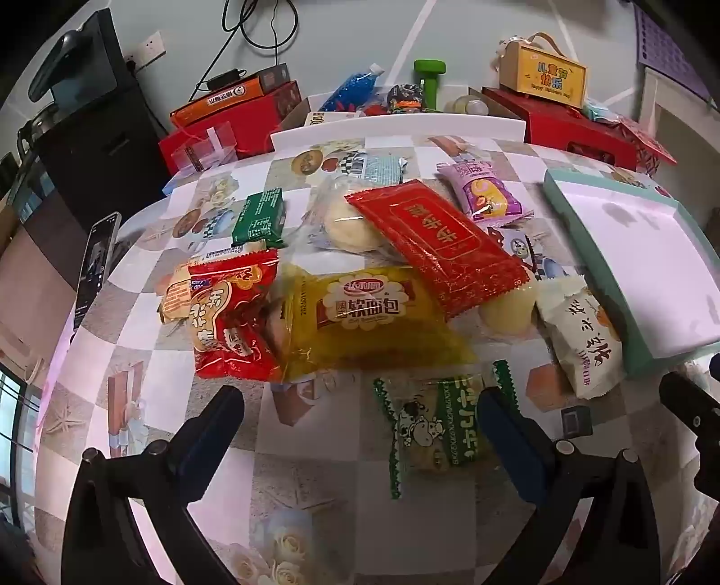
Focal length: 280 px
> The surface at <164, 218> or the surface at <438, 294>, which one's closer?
the surface at <438, 294>
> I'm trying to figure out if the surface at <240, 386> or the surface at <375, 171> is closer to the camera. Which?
the surface at <240, 386>
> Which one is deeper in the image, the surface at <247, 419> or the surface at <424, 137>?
the surface at <424, 137>
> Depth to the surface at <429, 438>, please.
approximately 113mm
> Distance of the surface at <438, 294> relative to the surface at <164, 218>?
approximately 381mm
